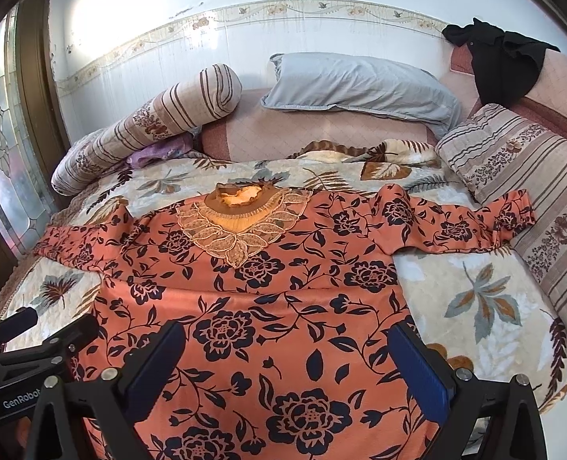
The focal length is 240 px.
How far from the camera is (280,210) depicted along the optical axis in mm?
467

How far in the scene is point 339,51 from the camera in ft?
2.414

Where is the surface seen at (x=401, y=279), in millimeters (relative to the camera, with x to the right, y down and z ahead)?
(174, 70, 323)

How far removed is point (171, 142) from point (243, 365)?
26.37 inches

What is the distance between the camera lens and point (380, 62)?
0.615 meters

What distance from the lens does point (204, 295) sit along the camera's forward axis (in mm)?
294

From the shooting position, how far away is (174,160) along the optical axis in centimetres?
68.2

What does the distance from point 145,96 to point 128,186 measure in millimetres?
542

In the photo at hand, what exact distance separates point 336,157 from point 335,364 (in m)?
0.540

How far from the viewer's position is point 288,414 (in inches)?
7.24

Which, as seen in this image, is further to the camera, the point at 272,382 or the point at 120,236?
the point at 120,236

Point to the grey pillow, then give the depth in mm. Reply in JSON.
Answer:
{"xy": [359, 82], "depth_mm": 534}

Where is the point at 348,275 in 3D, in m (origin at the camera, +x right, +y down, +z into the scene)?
(0.092, 0.063, 0.331)

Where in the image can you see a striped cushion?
[537,193]

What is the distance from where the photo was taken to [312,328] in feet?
0.837

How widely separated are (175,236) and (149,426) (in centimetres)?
33.3

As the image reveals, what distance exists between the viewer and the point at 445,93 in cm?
52.0

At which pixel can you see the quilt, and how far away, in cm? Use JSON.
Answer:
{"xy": [486, 308], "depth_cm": 25.2}

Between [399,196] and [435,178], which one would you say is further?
[435,178]

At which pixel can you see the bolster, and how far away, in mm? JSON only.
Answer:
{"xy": [154, 130], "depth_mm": 566}

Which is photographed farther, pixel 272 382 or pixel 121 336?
pixel 121 336
